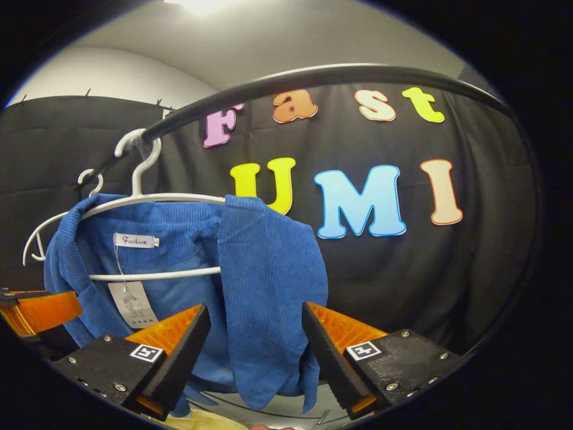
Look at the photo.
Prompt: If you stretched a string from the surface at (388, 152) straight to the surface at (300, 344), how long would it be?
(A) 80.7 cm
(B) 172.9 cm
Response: A

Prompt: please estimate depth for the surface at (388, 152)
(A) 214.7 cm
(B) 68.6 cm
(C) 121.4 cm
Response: B

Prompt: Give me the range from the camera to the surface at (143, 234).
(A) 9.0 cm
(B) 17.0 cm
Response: B

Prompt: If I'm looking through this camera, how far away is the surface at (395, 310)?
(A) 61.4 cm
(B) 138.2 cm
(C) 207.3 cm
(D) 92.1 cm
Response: A

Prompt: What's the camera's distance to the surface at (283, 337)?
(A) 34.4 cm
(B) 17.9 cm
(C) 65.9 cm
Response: B

